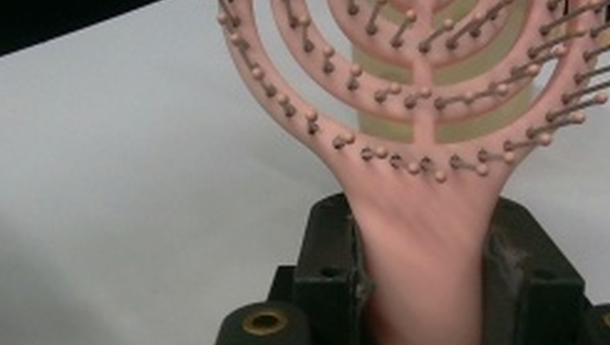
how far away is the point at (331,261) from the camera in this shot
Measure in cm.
7.6 cm
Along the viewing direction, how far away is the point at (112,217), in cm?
30.3 cm
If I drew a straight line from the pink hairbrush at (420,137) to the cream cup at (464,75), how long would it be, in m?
0.013 m
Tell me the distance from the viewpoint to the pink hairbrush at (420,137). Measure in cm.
7.7 cm
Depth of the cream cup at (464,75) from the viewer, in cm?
8.0 cm
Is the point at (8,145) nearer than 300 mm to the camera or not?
nope
